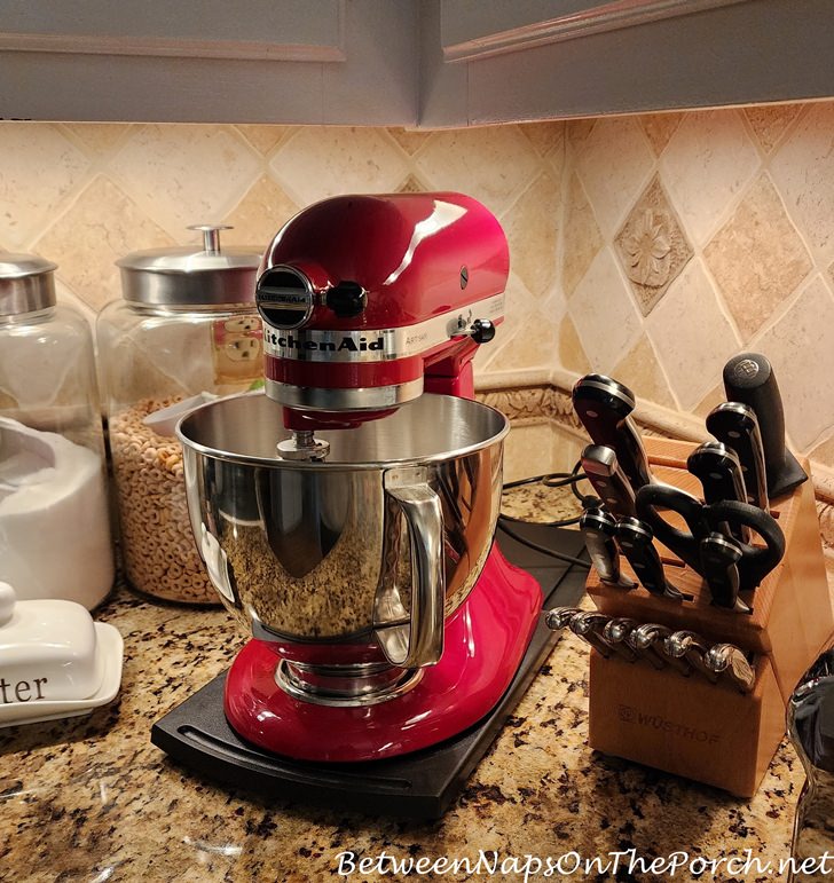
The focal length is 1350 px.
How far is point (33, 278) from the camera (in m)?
1.048
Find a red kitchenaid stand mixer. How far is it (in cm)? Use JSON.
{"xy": [363, 504], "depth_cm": 81.8}
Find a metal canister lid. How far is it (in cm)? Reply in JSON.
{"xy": [191, 274], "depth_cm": 106.0}
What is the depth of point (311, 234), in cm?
80.8
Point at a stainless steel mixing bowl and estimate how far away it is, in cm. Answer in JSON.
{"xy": [345, 522], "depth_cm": 82.2}
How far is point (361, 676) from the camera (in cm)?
92.0
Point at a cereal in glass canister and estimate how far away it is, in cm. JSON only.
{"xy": [162, 381], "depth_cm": 115.0}
